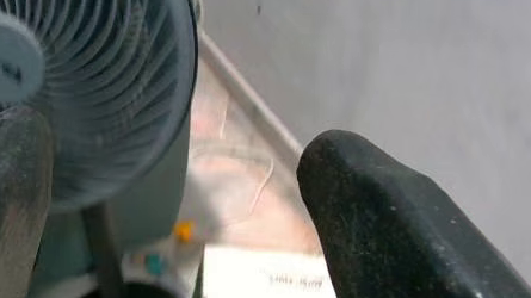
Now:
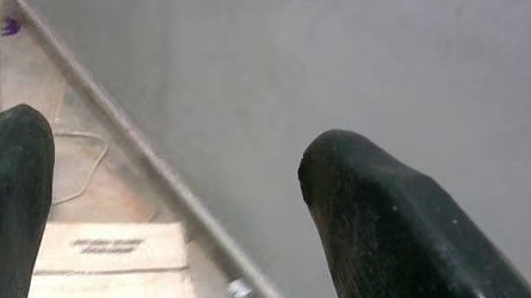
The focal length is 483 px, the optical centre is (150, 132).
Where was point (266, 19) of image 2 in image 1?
[513, 60]
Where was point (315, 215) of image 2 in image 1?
on the gripper
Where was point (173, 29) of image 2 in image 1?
[374, 58]
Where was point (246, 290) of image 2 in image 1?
out of view
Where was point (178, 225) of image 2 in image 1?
hidden
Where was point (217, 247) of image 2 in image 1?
hidden
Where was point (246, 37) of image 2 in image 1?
[478, 76]
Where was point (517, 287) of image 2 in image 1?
on the gripper
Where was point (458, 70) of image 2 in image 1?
out of view
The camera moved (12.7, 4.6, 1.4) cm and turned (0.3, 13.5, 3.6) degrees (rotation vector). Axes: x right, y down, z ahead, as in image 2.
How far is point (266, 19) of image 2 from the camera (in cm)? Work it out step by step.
In image 1: (513, 60)
Lens distortion: small
With the camera's turn undone = (513, 60) rotated by (-0.3, -13.5, -3.6) degrees = (355, 55)
Shift in x = 355 − 266 = 89 px
Pixels from centre = 355 − 150 = 205 px
Depth = (focal length × move right − pixels from centre × move ahead) ÷ shift = (483 × 12.7 − 205 × 1.4) ÷ 89 = (6134.1 − 287) ÷ 89 = 5847.1 ÷ 89 = 65.7 cm
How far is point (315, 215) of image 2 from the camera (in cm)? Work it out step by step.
In image 1: it moves with the camera, so can't triangulate
Depth by eye ≈ 9.7 cm
